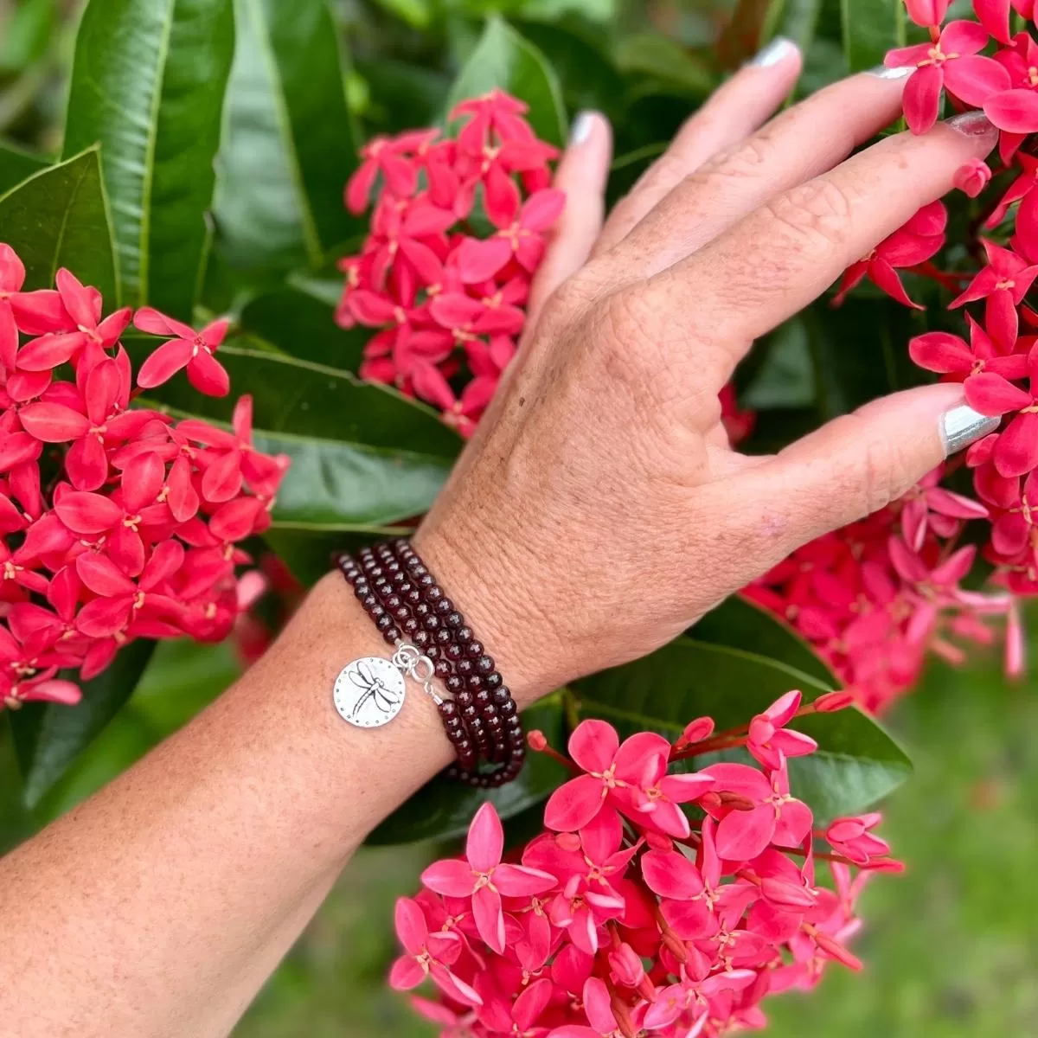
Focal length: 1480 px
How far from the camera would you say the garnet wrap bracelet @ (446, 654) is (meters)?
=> 0.339
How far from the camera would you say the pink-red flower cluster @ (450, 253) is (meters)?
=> 0.385
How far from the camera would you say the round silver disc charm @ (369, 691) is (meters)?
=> 0.335
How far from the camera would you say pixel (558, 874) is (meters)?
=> 0.315
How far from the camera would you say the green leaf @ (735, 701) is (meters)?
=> 0.376
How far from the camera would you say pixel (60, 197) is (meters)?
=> 0.350
